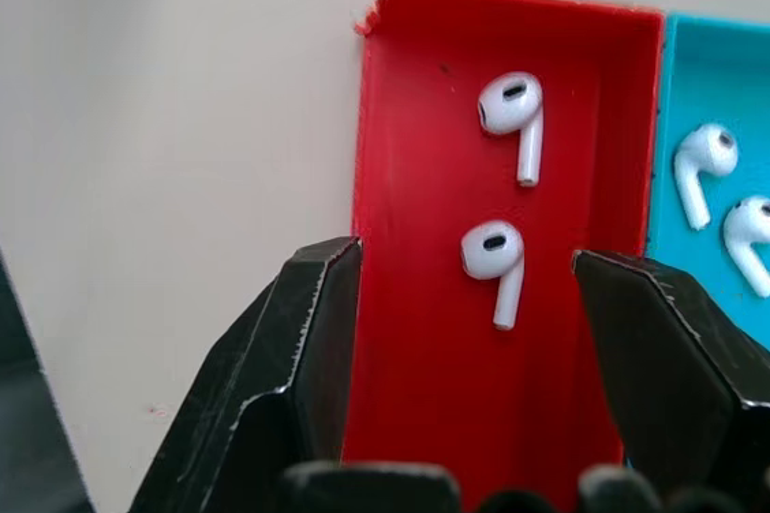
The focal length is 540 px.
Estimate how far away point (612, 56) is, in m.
0.154
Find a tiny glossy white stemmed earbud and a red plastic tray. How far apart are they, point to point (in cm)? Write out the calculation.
Tiny glossy white stemmed earbud: pixel (757, 220), depth: about 16.2 cm
Red plastic tray: pixel (505, 408), depth: about 16.2 cm
Difference in the image plane: about 9.5 cm
Depth difference = 16.2 - 16.2 = 0.0 cm
Total distance = sqrt(difference in the image plane^2 + depth difference^2) = sqrt(9.5^2 + 0.0^2) = 9.5 cm
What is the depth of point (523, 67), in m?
0.159
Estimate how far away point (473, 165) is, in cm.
16.0
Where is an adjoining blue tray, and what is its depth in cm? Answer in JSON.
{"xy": [757, 81], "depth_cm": 16.6}
